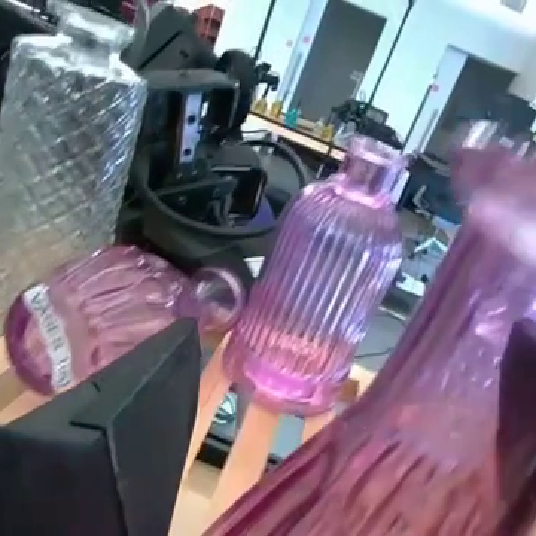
[request] I'd like the distance from the camera to the tall pink ribbed vase @ x=334, y=261. [centimeters] Tell me briefly.
[reply] The distance between the lens and the tall pink ribbed vase @ x=334, y=261 is 21.1 cm.
[request] Planning a pinch grasp: is the tall pink ribbed vase @ x=334, y=261 narrower than the 10 cm finger gap? (Y/N)
[reply] Y
[request] Need the tall pink ribbed vase @ x=334, y=261's length. [centimeters] Tell me briefly.
[reply] Taking its longest dimension, the tall pink ribbed vase @ x=334, y=261 measures about 13.2 cm.
